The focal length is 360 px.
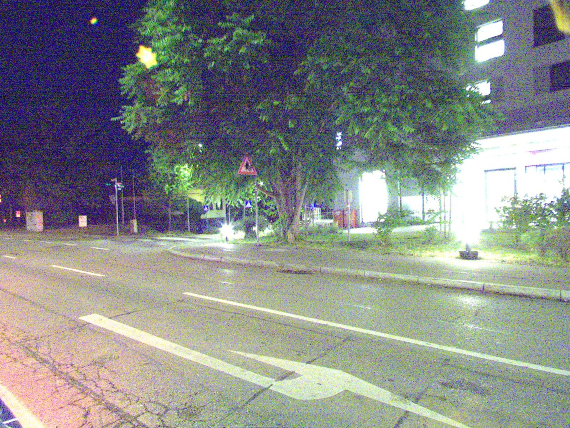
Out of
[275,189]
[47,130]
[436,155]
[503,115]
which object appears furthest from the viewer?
[47,130]

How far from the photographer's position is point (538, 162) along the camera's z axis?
58.2 ft

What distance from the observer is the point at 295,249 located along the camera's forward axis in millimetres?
11402

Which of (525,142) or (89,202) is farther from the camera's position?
(89,202)

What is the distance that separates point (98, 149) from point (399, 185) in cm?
2809

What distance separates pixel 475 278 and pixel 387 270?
159cm

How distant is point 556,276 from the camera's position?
673 cm

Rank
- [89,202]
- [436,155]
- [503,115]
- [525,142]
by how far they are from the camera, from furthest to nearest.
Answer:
[89,202] → [525,142] → [436,155] → [503,115]

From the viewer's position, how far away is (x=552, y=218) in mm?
10458

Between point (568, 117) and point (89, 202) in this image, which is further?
point (89, 202)

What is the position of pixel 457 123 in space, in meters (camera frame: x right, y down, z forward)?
(4.40, -2.24, 9.40)

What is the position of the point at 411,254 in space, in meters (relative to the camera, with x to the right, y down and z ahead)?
(3.35, 1.04, 9.69)

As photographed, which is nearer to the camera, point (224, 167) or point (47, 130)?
point (224, 167)

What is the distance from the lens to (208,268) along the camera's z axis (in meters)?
9.22

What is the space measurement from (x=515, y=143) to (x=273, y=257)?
15.1m

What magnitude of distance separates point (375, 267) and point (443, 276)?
152 cm

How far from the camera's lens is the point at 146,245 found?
57.7 feet

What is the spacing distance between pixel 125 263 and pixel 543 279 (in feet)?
32.9

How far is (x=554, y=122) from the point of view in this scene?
49.2 feet

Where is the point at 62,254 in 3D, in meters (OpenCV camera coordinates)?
(-8.29, 1.48, 12.77)

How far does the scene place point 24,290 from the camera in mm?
6607

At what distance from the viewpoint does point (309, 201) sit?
1680 cm

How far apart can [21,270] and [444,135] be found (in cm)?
1346
